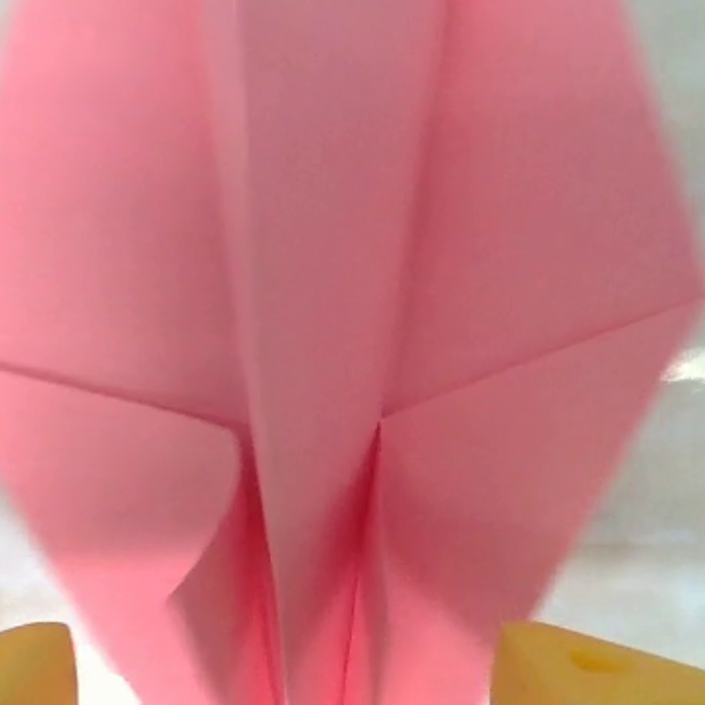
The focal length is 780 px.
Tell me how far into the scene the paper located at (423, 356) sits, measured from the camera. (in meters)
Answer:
roughly 0.109 m
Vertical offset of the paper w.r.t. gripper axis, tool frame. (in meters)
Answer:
up by 0.026 m
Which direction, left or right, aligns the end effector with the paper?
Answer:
right
